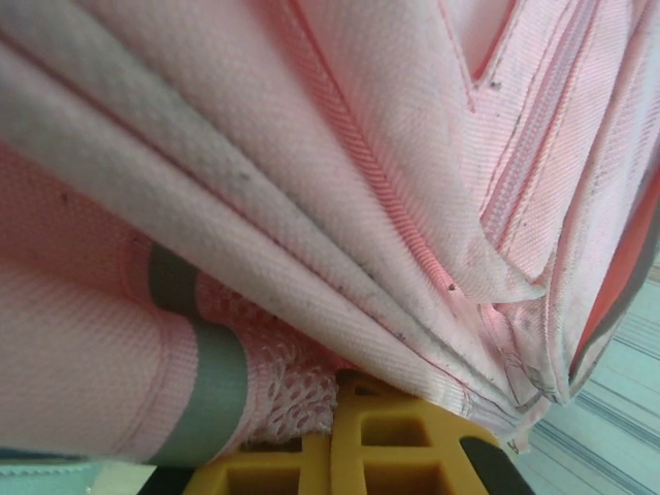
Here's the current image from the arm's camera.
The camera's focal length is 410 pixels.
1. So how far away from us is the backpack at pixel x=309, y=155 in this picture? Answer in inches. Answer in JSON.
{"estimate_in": 3.4}
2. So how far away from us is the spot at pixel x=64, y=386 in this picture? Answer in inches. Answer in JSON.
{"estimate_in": 2.4}
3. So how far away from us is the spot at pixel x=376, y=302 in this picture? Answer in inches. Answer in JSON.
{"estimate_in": 4.4}
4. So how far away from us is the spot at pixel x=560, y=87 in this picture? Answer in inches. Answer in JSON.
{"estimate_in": 5.4}
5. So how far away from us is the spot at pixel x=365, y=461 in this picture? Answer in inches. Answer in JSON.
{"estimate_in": 2.3}
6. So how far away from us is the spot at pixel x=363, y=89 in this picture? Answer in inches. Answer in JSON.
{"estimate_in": 3.7}
